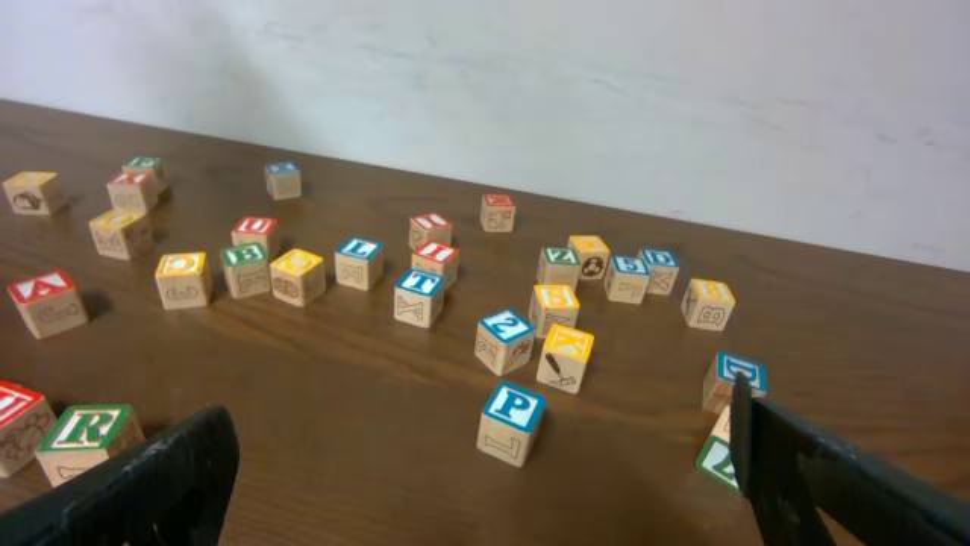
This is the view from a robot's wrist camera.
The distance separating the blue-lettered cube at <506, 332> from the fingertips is 23.9 centimetres.
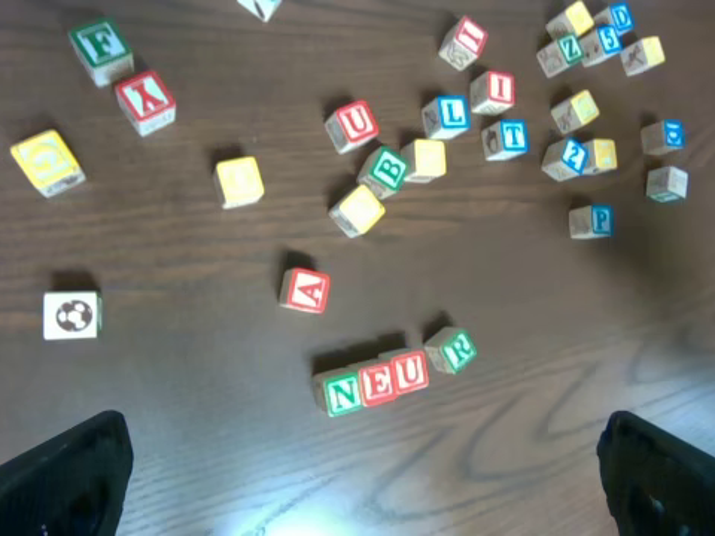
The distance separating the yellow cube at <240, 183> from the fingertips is 29.6 centimetres.
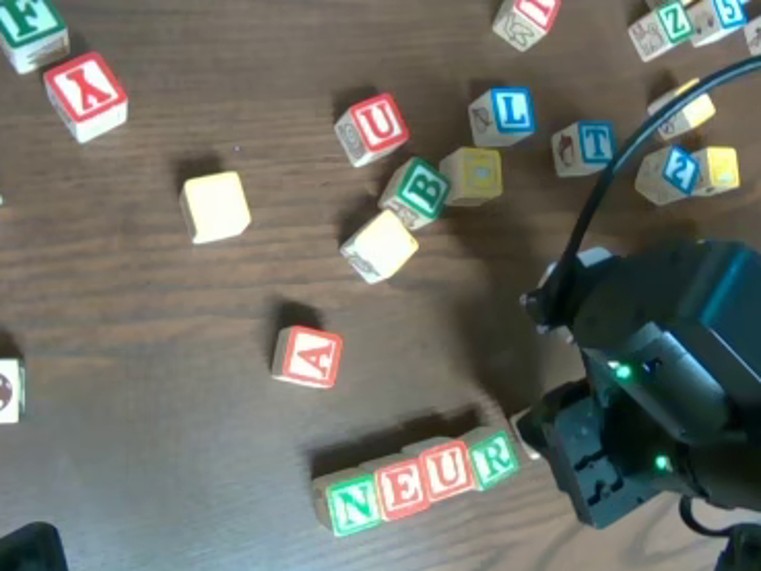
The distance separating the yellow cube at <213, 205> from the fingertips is 29.7 centimetres.
